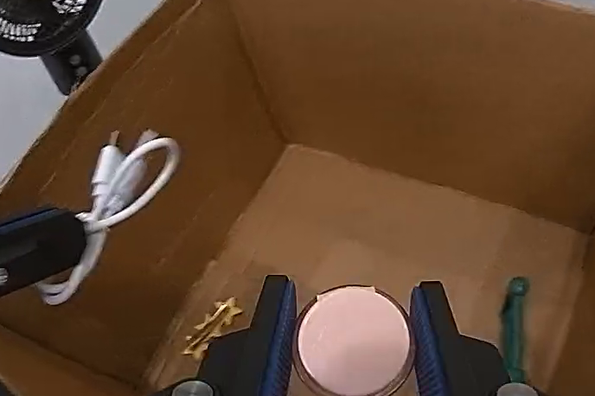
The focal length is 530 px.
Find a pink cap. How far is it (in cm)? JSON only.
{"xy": [353, 354], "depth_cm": 9.0}
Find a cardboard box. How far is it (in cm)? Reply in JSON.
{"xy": [391, 128], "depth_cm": 40.0}
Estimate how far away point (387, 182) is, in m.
0.446
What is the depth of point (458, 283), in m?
0.386
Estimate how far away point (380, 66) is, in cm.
34.6
